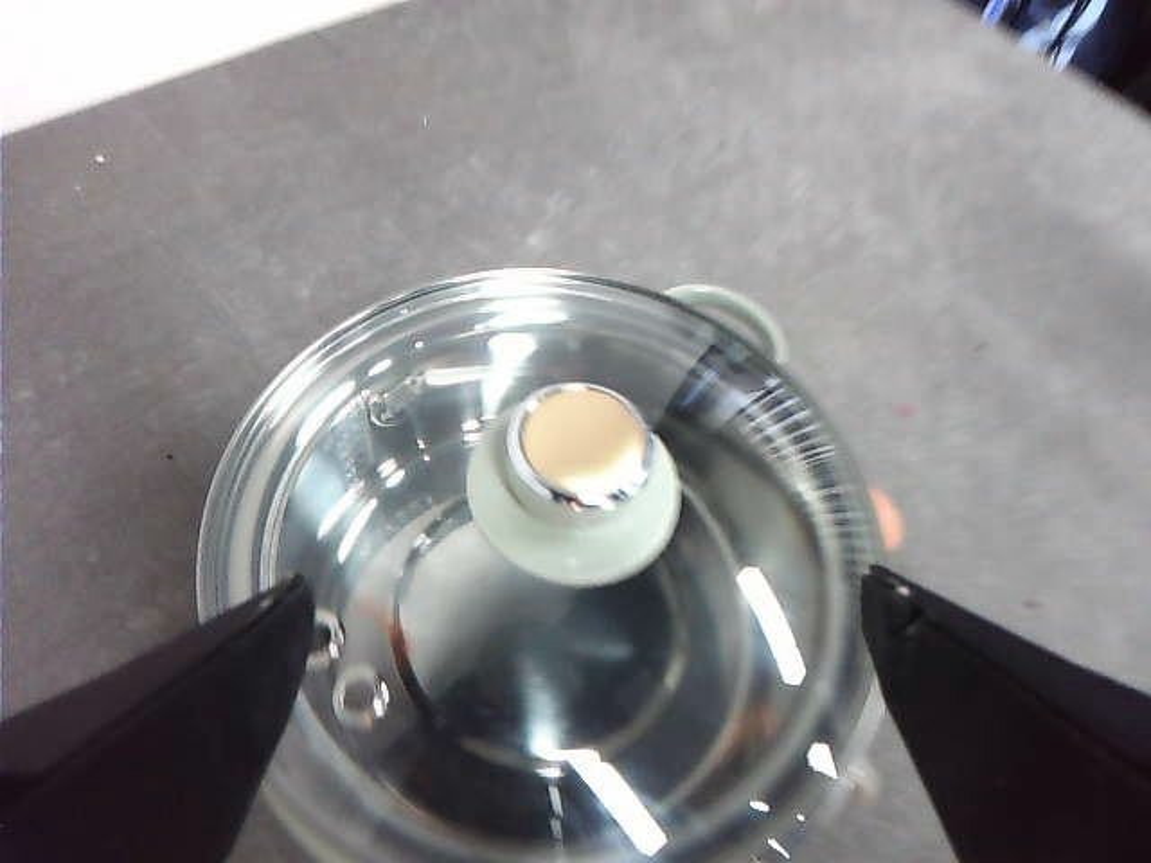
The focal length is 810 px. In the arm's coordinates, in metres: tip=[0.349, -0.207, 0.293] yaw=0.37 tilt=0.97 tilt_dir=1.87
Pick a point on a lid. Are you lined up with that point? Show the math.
Lid: pixel (572, 525)
Going straight down, the gripper lands at: (532, 857)
Offset right in the picture ≈ 0.005 m
Offset up in the picture ≈ 0.065 m
Picture right, in the arm's axes = (cos(yaw), sin(yaw)) = (cos(0.37), sin(0.37)) = (0.932, 0.362)
Picture up, in the arm's axes = (-sin(yaw), cos(yaw)) = (-0.362, 0.932)
Move = offset right * picture right + offset up * picture up = 0.005 * (0.932, 0.362) + 0.065 * (-0.362, 0.932) = (-0.019, 0.062) m
Goal = tip + move = (0.349, -0.207) + (-0.019, 0.062) = (0.330, -0.145) m
Length of the move = sqrt((-0.019)^2 + 0.062^2) = 0.065 m
Lined up (within 0.02 m)? 0.065 >= 0.02, so no
